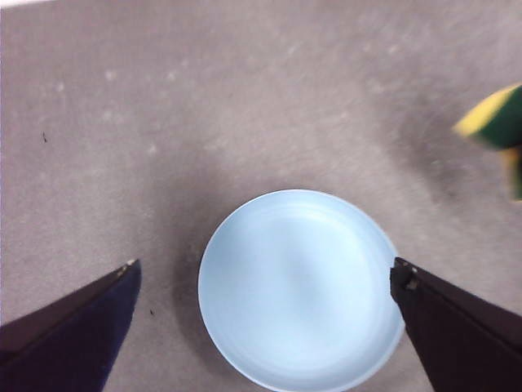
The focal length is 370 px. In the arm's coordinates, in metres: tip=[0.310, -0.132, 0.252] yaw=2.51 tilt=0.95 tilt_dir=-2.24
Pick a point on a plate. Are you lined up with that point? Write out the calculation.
Plate: at (300, 291)
Going straight down, the gripper lands at: (256, 374)
Error right in the picture: about 0.044 m
Error up in the picture: about 0.078 m
Picture right, in the arm's axes = (cos(yaw), sin(yaw)) = (cos(2.51), sin(2.51)) = (-0.807, 0.590)
Picture up, in the arm's axes = (-sin(yaw), cos(yaw)) = (-0.590, -0.807)
Move = error right * picture right + error up * picture up = 0.044 * (-0.807, 0.590) + 0.078 * (-0.590, -0.807) = (-0.082, -0.037) m
Target = tip + move = (0.310, -0.132) + (-0.082, -0.037) = (0.228, -0.169) m
Length of the move = sqrt((-0.082)^2 + (-0.037)^2) = 0.090 m
Lined up (within 0.02 m)? 0.090 >= 0.02, so no
